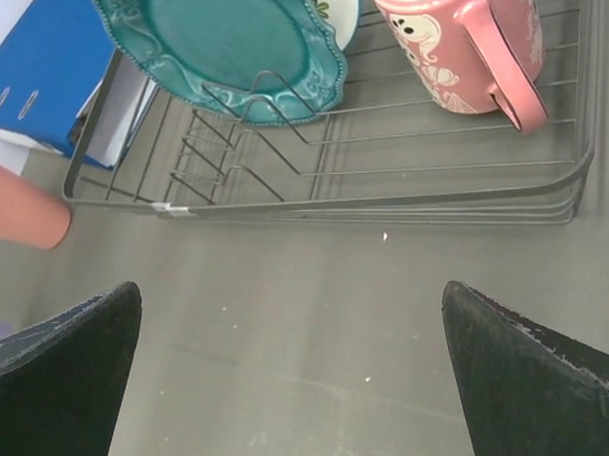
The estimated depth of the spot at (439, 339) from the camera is 0.34 metres.
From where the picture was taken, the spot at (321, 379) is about 0.37 metres away.
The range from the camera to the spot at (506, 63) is 0.28 metres.
